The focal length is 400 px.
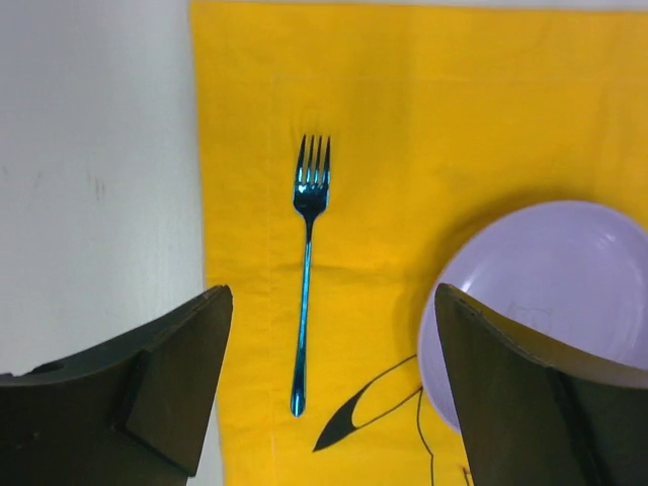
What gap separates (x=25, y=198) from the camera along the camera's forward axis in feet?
0.807

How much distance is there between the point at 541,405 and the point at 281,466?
29.9 centimetres

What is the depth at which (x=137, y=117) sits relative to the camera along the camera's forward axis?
0.786 ft

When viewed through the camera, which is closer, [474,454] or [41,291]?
[474,454]

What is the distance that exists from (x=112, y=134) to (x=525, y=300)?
306 millimetres

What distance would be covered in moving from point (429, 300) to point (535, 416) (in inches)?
8.02

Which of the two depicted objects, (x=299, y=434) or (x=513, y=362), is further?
(x=299, y=434)

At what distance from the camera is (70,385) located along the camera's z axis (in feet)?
0.198

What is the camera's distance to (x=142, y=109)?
23.9 centimetres

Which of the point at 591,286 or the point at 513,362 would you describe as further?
the point at 591,286

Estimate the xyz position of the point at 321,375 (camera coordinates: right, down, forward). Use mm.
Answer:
(-6, 99, 299)

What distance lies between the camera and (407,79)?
0.248 metres

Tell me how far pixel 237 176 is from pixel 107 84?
0.092 metres

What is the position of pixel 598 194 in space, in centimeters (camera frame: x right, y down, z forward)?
(19.3, -3.5, 28.1)

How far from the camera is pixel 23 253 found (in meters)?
0.255

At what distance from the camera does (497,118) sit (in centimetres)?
25.9

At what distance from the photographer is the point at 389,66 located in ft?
0.802

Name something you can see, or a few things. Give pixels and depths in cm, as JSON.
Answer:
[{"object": "plate", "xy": [552, 294], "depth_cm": 29.6}, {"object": "fork", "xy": [308, 273], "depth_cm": 27.6}]
